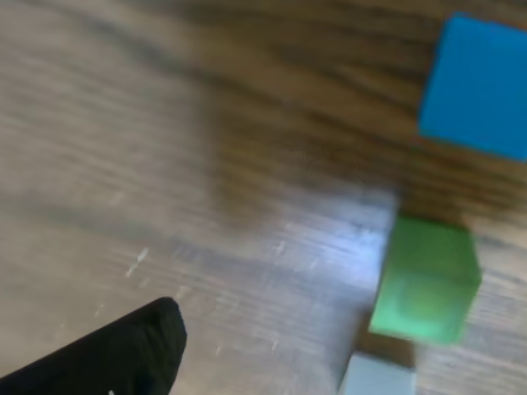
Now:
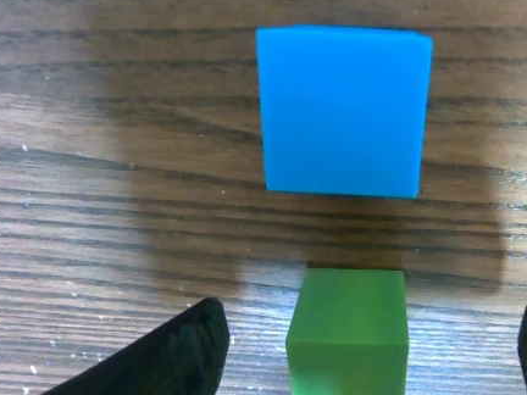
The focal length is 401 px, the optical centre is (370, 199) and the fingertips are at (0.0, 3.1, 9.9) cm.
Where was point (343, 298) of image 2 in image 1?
[428, 241]
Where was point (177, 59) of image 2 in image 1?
[350, 27]
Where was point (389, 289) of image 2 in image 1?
[462, 244]
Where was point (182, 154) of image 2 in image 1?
[329, 101]
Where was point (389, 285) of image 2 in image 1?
[461, 243]
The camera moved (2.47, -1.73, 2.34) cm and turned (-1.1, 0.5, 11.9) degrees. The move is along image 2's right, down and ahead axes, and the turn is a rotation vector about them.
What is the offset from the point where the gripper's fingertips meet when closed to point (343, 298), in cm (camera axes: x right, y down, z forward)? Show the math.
In image 1: (428, 241)
Lens distortion: small
Without the rotation = (428, 241) rotated by (1.1, -0.5, -11.9) degrees = (431, 221)
Disparity in x = 431 − 343 = 88 px
Pixels from centre = 431 − 370 = 61 px
Depth = (focal length × move right − pixels from centre × move ahead) / disparity = (401 × 2.47 − 61 × 2.34) / 88 = (990.47 − 142.74) / 88 = 847.73 / 88 = 9.6 cm
Right of the camera = (x − centre x) × depth / focal length = (343 − 370) × 9.6 / 401 = -0.6 cm
Down from the camera = (y − centre y) × depth / focal length = (298 − 199) × 9.6 / 401 = 2.4 cm
Offset = (right, down, depth) − fingertips = (-0.6, 2.4, 9.6) − (0.0, 3.1, 9.9) = (-0.6, -0.7, -0.3) cm
Would the fingertips close on that exact spot? yes
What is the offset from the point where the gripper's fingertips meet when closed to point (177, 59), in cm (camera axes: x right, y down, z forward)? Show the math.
In image 1: (350, 27)
Lens distortion: small
Without the rotation = (350, 27) rotated by (1.1, -0.5, -11.9) degrees = (310, 26)
Disparity in x = 310 − 177 = 133 px
Pixels from centre = 310 − 370 = -60 px
Depth = (focal length × move right − pixels from centre × move ahead) / disparity = (401 × 2.47 − (-60) × 2.34) / 133 = (990.47 − (-140.4)) / 133 = 1130.87 / 133 = 8.5 cm
Right of the camera = (x − centre x) × depth / focal length = (177 − 370) × 8.5 / 401 = -4.1 cm
Down from the camera = (y − centre y) × depth / focal length = (59 − 199) × 8.5 / 401 = -3.0 cm
Offset = (right, down, depth) − fingertips = (-4.1, -3.0, 8.5) − (0.0, 3.1, 9.9) = (-4.1, -6.1, -1.4) cm
Would the fingertips close on that exact spot? no
